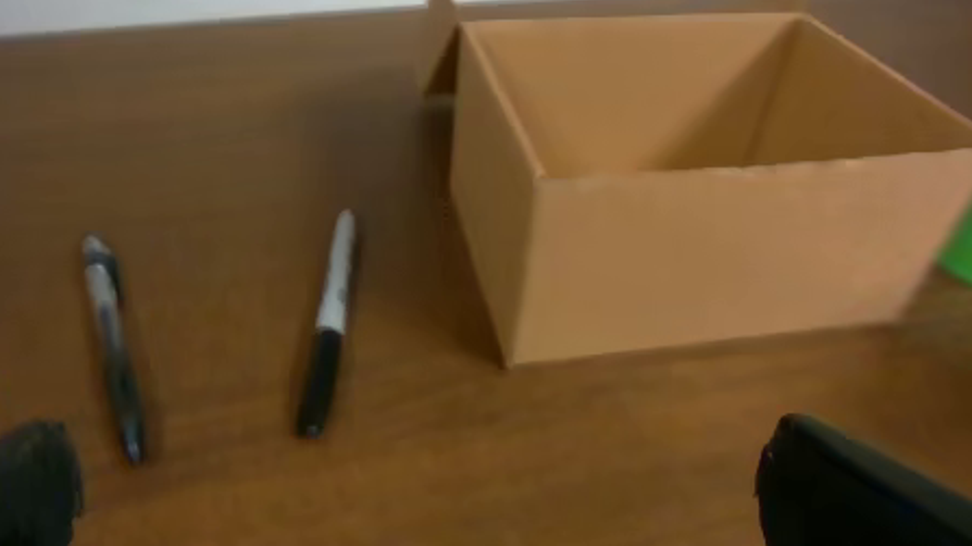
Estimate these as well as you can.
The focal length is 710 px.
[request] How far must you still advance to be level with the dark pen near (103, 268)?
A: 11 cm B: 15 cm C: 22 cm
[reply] C
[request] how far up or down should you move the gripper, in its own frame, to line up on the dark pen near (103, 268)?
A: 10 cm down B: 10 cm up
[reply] A
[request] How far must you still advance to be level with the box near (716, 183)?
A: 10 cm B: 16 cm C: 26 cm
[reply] B
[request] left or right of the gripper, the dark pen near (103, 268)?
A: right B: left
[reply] B
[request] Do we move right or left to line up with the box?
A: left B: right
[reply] B
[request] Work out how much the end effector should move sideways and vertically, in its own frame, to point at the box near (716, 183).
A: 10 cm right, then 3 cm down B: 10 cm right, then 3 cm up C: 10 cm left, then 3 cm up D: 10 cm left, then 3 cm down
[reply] A
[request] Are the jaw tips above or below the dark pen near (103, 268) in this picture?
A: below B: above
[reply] A
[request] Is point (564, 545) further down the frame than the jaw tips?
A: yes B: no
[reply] A
